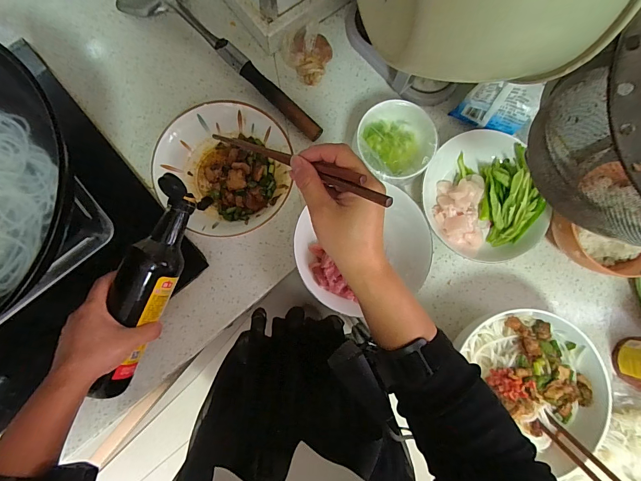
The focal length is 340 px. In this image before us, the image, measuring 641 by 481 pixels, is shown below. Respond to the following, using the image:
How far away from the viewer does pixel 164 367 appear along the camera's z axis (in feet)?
1.481

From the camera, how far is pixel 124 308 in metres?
0.383

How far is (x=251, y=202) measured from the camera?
0.460 metres

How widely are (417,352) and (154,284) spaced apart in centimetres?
29.0

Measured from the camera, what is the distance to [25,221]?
37.3 centimetres

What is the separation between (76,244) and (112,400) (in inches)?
8.22

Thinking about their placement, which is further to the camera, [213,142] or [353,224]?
[213,142]

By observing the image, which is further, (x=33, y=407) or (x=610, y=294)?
(x=610, y=294)

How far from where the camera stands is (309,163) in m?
0.279

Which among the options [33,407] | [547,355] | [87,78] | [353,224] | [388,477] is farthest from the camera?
[87,78]

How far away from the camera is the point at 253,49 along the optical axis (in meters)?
0.506

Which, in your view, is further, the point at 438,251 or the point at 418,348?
the point at 438,251

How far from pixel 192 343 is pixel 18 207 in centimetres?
25.1

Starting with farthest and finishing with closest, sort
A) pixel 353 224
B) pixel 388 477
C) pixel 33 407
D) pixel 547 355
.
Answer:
pixel 547 355, pixel 388 477, pixel 33 407, pixel 353 224

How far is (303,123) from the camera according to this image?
487 mm

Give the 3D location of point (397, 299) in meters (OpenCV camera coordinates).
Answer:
(0.063, 0.049, 0.281)

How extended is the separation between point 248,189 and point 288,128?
0.370ft

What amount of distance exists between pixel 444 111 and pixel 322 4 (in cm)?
23.1

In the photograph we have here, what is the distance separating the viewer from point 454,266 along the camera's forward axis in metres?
0.491

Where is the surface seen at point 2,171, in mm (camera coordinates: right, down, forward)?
(-352, -77, 379)

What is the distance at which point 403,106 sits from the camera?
45.8 cm

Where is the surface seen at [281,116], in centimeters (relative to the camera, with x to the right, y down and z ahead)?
(-5.6, -18.1, 49.8)

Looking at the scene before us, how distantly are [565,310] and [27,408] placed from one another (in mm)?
642
